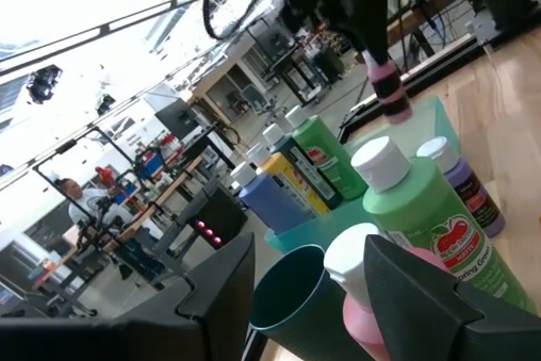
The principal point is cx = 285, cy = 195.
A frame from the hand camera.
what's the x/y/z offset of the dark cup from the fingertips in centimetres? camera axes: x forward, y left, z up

(12.4, -1.0, -4.6)

